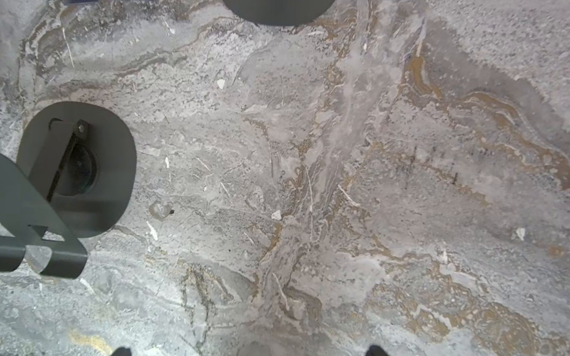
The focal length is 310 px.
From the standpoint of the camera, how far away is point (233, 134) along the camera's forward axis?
0.632 feet

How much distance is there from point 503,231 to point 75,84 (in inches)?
11.11

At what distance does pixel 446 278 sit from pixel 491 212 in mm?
45

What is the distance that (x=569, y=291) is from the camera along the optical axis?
198 mm

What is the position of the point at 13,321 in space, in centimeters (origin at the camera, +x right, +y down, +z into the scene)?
(-17.9, 8.9, 17.7)

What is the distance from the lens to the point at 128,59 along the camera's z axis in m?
0.193

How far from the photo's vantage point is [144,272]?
0.183 m

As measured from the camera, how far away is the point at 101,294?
0.181 meters

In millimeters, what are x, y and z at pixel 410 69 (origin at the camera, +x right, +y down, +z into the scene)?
(75, -62, 202)

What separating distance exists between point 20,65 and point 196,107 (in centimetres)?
12.6

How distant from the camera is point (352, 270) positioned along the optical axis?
7.51 inches

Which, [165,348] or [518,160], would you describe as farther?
[518,160]

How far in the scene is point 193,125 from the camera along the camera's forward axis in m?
0.192

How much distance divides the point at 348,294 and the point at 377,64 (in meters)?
0.134

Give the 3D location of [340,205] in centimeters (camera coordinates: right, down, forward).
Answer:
(3.2, 1.6, 19.3)

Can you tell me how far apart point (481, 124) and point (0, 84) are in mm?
312

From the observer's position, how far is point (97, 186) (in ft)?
0.608

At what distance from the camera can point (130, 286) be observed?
0.597 ft

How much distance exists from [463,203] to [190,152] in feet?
0.557

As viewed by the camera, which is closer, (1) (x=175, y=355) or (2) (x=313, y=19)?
(1) (x=175, y=355)
